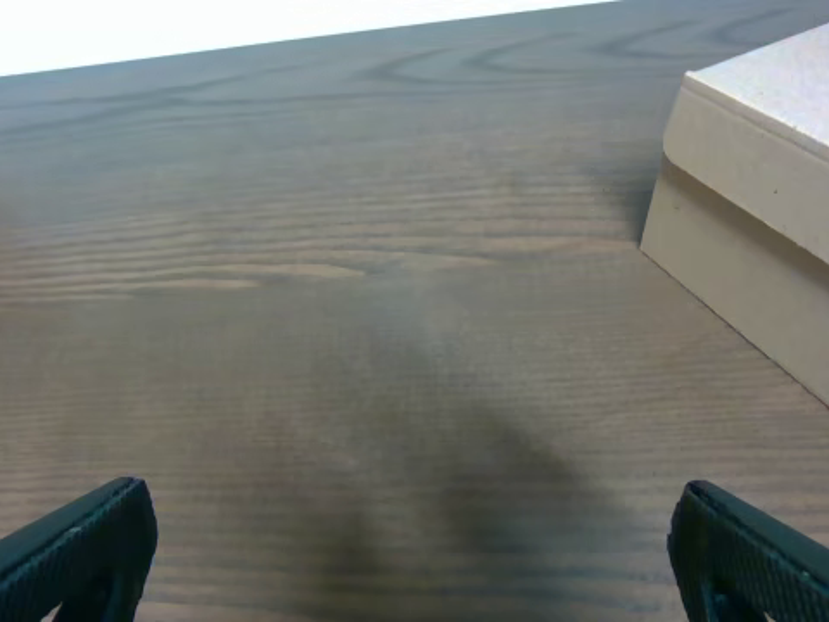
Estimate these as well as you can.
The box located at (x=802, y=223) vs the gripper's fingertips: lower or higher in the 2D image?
The box located at (x=802, y=223) is higher in the 2D image.
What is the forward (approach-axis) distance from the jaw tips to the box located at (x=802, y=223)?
Roughly 5.2 in ahead of the tips.
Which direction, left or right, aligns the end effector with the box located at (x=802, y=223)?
Confirmed: right.
